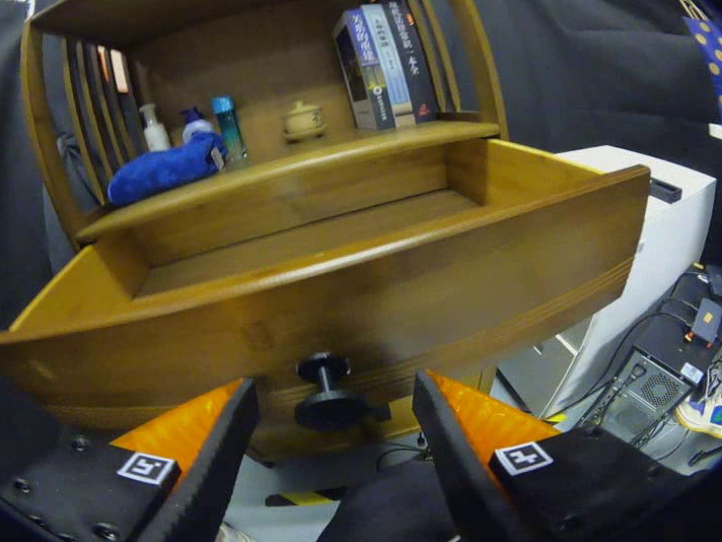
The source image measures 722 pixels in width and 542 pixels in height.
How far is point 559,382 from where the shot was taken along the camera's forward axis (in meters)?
0.467

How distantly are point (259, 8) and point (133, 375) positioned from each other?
0.765m

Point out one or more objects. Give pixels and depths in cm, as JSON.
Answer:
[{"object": "wooden cabinet", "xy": [283, 177], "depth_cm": 33.2}, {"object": "countertop", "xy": [323, 156], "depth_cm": 33.9}, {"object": "little lidded pot", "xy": [303, 119], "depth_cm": 52.2}]

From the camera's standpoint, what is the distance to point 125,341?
0.136 metres

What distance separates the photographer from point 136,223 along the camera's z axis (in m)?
0.317

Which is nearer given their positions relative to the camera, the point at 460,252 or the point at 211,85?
the point at 460,252

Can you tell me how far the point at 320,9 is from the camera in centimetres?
48.3

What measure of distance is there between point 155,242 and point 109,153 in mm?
193

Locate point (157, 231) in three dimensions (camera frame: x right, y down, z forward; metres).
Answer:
(-0.303, -0.064, 0.428)

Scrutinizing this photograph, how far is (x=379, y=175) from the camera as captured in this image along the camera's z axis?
47.0cm

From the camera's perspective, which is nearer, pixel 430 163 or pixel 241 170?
pixel 241 170

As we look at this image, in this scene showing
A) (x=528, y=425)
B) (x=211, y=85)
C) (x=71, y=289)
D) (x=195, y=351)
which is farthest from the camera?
(x=211, y=85)

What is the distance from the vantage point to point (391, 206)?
0.480m

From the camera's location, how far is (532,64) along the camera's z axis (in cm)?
90.3

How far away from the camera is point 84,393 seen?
0.498ft

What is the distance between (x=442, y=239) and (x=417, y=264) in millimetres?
17

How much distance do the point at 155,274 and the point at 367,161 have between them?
1.209ft

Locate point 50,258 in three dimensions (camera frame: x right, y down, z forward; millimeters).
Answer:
(-944, -23, 681)
